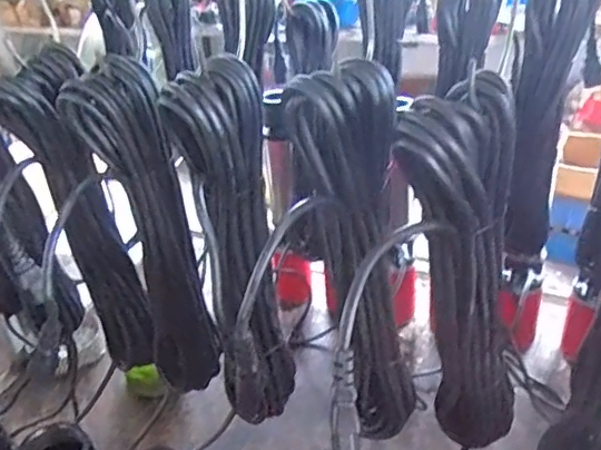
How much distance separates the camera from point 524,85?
2.345 ft

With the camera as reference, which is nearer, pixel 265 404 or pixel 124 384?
pixel 265 404

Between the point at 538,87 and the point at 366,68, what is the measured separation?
0.376m

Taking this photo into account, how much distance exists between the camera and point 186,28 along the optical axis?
2.928ft

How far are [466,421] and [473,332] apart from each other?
0.121 meters

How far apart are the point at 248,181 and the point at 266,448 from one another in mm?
628

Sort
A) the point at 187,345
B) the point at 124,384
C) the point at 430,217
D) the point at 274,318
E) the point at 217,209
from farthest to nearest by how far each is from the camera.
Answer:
1. the point at 124,384
2. the point at 187,345
3. the point at 274,318
4. the point at 217,209
5. the point at 430,217

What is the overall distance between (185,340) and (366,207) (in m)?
0.282

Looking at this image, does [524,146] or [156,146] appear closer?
[156,146]

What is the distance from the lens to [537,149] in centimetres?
73.4

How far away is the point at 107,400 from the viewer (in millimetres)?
1076

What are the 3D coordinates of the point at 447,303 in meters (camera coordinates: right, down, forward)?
(0.110, 0.058, 0.461)

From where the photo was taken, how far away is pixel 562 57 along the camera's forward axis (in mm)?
691

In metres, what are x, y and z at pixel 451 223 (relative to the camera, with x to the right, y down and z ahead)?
(0.100, -0.001, 0.410)

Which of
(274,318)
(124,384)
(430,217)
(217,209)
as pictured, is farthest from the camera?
(124,384)

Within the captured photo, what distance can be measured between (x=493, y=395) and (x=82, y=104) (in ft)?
1.365

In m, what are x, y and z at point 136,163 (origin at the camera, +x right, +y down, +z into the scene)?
(-0.139, -0.052, 0.524)

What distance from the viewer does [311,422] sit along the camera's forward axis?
1007 millimetres

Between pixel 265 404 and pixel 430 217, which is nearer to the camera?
pixel 430 217

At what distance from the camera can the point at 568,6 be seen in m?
0.666

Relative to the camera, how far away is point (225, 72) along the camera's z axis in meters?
0.444

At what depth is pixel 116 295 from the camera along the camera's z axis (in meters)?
0.654

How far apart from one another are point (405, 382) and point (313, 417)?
49.7 centimetres
